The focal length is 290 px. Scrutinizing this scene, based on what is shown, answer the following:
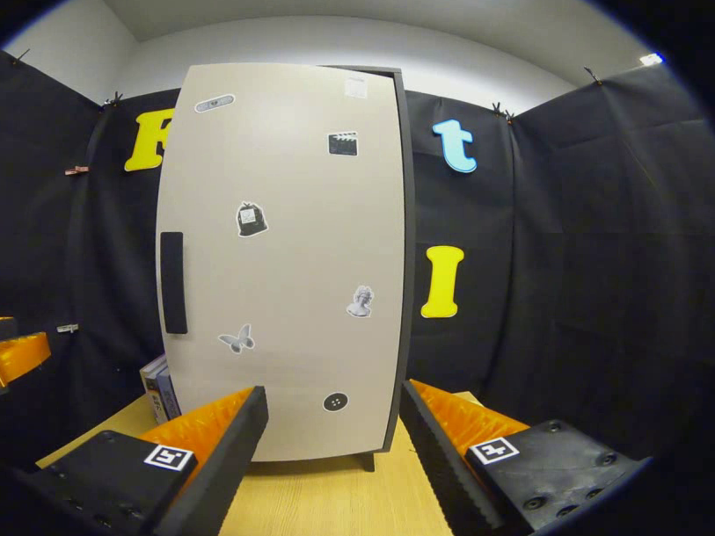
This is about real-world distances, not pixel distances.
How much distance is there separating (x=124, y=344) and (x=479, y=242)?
0.44 meters

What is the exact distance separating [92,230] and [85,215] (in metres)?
0.03

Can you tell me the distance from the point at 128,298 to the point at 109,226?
0.327ft

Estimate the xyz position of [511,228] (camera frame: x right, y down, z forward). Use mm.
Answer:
(180, -49, 290)

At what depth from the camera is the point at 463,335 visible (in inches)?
11.39

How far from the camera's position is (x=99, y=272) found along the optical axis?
0.737 feet

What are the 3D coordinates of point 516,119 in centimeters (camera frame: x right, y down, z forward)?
(21.2, -21.1, 27.1)

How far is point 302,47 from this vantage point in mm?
252

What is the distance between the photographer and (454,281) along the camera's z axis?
28.3 cm

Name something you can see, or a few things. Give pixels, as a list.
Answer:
- cabinet door (288, 262)
- handle (171, 282)

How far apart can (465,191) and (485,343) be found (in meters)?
0.19

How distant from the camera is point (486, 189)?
28.3 cm

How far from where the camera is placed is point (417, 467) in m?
0.14

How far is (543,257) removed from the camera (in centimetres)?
24.7

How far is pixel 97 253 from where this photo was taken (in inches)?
8.69
